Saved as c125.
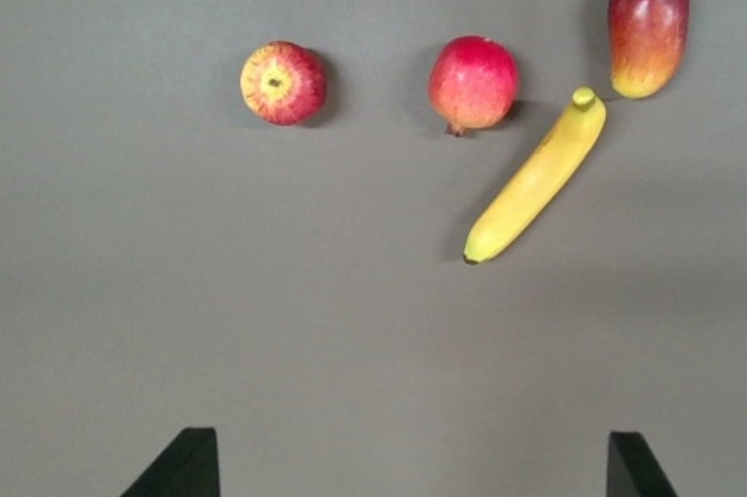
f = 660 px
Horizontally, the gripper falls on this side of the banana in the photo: left
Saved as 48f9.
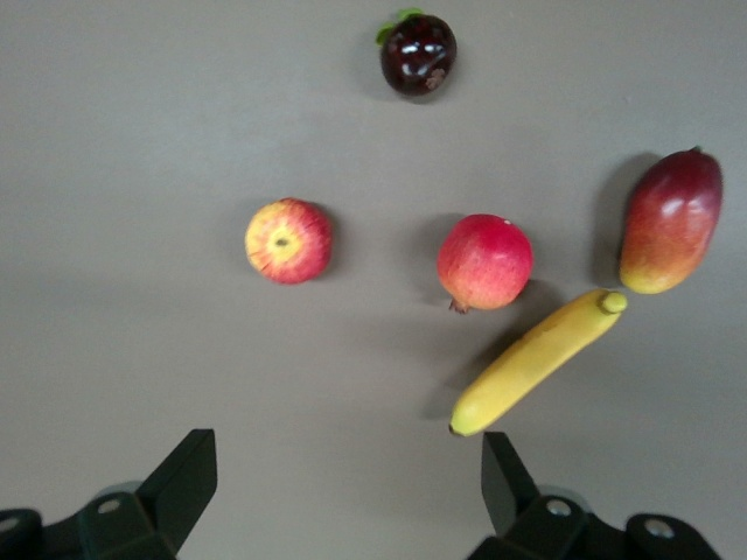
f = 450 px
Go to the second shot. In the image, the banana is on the right.
